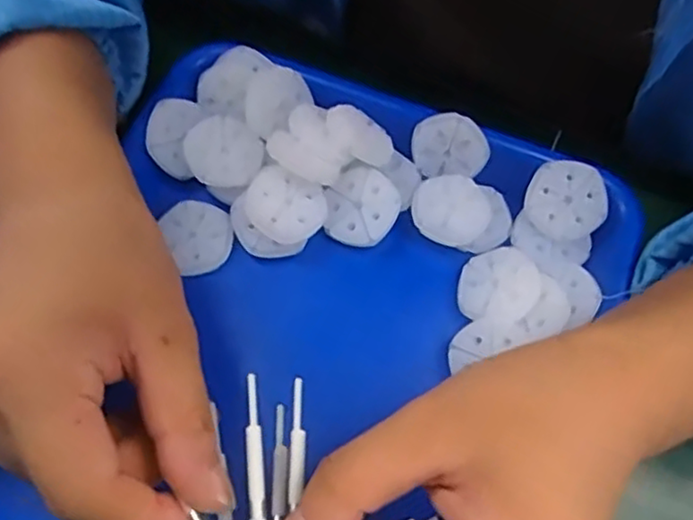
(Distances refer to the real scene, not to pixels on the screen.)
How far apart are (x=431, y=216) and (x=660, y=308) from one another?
0.11 m

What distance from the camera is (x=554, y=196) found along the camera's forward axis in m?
0.33

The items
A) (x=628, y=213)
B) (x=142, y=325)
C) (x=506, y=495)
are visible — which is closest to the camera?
(x=506, y=495)

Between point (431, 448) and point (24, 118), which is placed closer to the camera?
point (431, 448)

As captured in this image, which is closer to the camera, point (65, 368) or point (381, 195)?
point (65, 368)

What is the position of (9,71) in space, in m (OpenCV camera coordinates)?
(-0.139, -0.078, 0.281)

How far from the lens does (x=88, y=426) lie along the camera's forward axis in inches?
7.84

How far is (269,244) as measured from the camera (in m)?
0.33

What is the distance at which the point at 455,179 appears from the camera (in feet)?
1.11

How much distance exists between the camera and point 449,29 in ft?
1.17

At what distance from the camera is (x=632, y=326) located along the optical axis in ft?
0.80

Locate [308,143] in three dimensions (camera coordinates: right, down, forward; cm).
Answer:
(-1.8, -5.6, 32.5)

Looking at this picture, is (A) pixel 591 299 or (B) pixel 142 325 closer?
(B) pixel 142 325

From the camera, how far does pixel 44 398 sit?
0.20 meters

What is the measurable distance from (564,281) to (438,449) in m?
0.14

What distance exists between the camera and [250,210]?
0.32 m

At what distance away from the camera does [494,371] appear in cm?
22.8

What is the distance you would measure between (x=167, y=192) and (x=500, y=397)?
7.85 inches

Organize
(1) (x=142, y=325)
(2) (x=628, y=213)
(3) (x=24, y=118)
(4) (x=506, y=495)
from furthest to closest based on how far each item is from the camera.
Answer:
(2) (x=628, y=213)
(3) (x=24, y=118)
(1) (x=142, y=325)
(4) (x=506, y=495)

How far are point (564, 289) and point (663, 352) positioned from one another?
8.0cm

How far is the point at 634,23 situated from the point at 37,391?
1.032 feet

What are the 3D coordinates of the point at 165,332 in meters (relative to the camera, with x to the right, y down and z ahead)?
(-0.061, 0.024, 0.231)

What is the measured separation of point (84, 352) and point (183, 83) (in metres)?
0.19
